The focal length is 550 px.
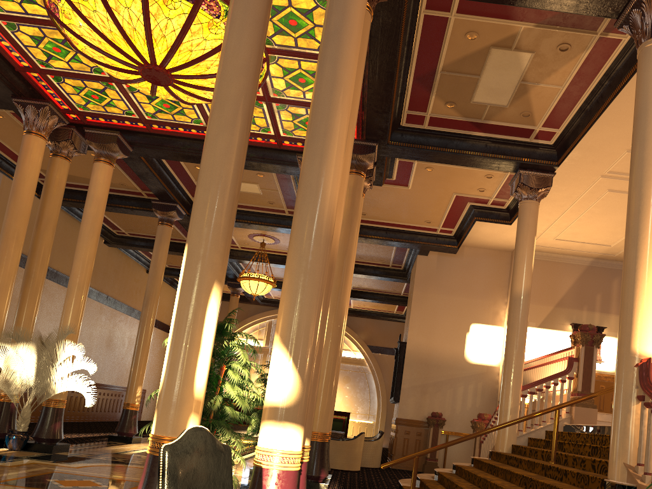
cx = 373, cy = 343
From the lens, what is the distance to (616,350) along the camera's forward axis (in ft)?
49.4

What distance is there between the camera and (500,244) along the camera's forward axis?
593 inches

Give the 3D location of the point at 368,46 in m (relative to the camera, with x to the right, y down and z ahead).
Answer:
(-0.07, -3.80, 7.10)

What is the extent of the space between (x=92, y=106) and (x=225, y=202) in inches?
293

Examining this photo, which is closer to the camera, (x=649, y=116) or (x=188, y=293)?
(x=188, y=293)

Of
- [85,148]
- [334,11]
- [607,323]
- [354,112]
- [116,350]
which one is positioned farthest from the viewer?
[116,350]

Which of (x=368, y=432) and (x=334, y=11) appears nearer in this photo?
(x=334, y=11)

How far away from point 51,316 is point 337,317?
1090cm

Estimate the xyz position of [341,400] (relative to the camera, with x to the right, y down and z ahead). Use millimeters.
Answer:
(-1276, 2707, 25984)

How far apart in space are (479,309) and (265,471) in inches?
472

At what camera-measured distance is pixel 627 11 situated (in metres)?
5.91

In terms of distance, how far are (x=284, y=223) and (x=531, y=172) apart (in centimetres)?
699

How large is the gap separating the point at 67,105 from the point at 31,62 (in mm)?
1303

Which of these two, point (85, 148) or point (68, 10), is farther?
point (85, 148)

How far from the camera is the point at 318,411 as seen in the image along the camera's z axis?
8.97 meters

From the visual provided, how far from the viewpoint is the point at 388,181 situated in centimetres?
1171

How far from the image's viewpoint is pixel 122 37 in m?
7.14

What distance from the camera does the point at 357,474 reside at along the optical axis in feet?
40.1

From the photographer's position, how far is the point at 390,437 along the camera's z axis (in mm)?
16190

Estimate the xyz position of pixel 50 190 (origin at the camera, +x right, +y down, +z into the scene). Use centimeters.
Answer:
(-592, -281, 1020)

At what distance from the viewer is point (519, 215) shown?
32.7 ft

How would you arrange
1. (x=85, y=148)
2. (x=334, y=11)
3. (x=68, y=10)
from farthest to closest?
(x=85, y=148), (x=68, y=10), (x=334, y=11)

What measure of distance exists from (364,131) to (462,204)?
3849mm
